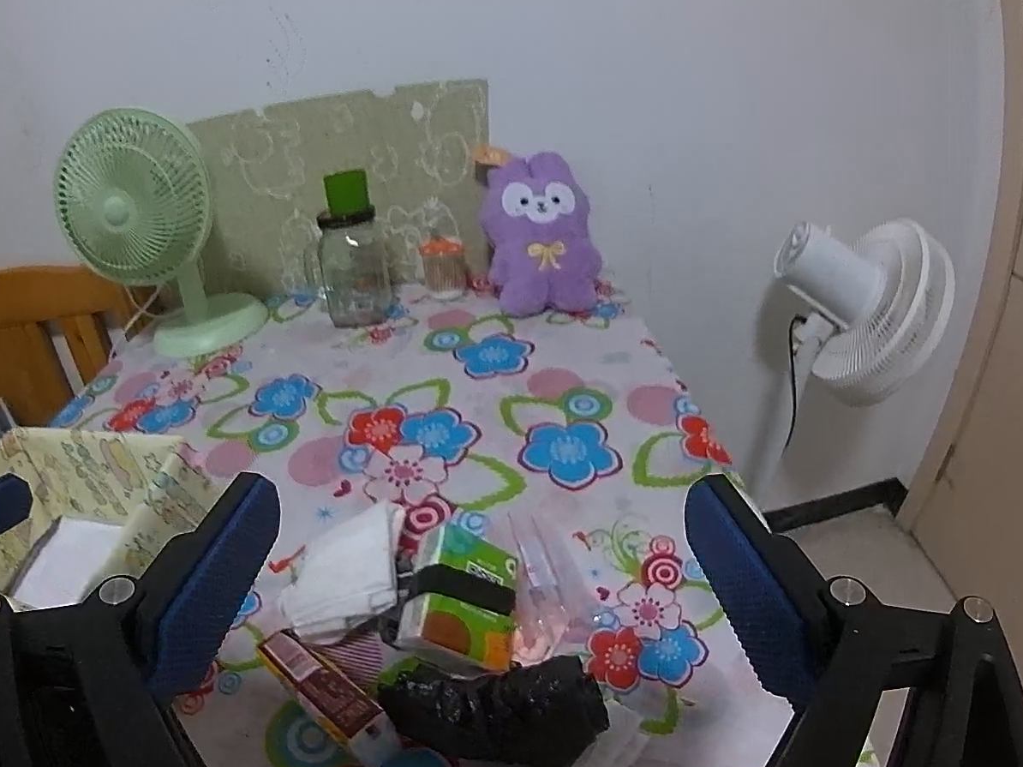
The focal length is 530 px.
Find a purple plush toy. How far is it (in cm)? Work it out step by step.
Position in the image: (541, 235)
Edge pixels: (488, 242), (589, 230)
Apparent span = √((589 − 488)² + (242 − 230)²) = 102 px
Real span ≈ 12.6 cm
Distance from the camera = focal length × real span ÷ apparent span = 530 × 12.6 ÷ 102 = 65.5 cm
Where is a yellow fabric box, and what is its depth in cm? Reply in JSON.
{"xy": [92, 475], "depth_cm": 29.6}
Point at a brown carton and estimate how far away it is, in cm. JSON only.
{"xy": [323, 685], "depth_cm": 18.9}
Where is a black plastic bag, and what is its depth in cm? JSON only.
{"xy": [499, 702], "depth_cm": 18.7}
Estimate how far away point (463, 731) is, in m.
0.182
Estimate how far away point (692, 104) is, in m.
0.662
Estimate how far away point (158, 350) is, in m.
0.619
